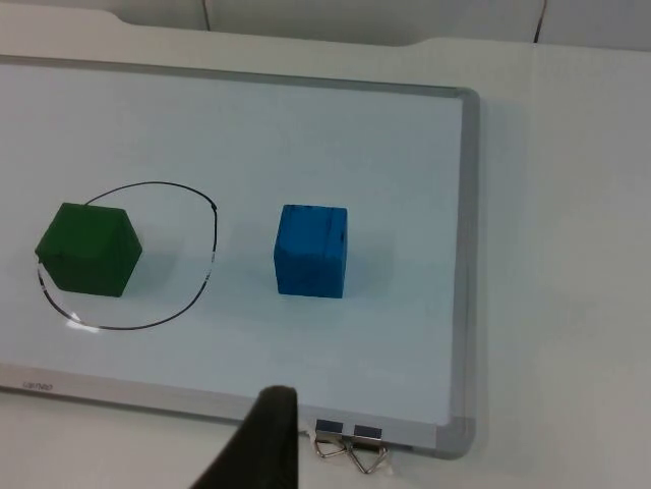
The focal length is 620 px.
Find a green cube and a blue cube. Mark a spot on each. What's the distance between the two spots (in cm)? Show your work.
Green cube: pixel (89, 250), depth ~ 43.8 cm
Blue cube: pixel (312, 233), depth ~ 44.0 cm
Difference across the image ~ 15.7 cm
Depth difference = 44.0 - 43.8 = 0.2 cm
Distance = sqrt(difference across the image**2 + depth difference**2) = sqrt(15.7**2 + 0.2**2) = 15.7 cm
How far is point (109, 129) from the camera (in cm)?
60.8
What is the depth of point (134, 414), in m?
0.417
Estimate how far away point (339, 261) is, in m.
0.429
